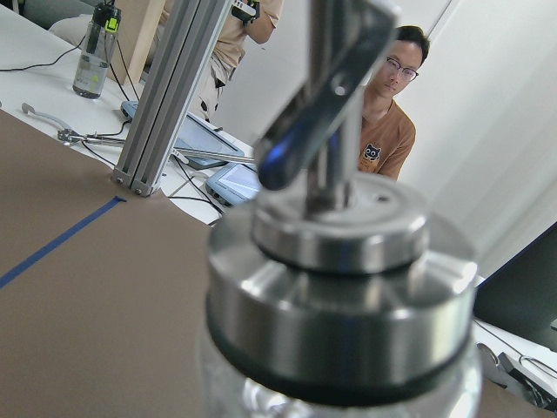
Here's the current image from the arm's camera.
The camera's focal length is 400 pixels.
Which one is closer to the lens, the spot at (x=322, y=196) or the spot at (x=540, y=367), in this image? The spot at (x=322, y=196)
Is the spot at (x=102, y=30) more distant from the camera than 61in? Yes or no? No
Find how much deeper the spot at (x=16, y=360) is than the spot at (x=250, y=218) in this image. 6.4in
the spot at (x=115, y=385) or the spot at (x=359, y=354) nearer to camera The spot at (x=359, y=354)
What's the distance between the spot at (x=102, y=30) and the spot at (x=322, y=196)? 39.8in
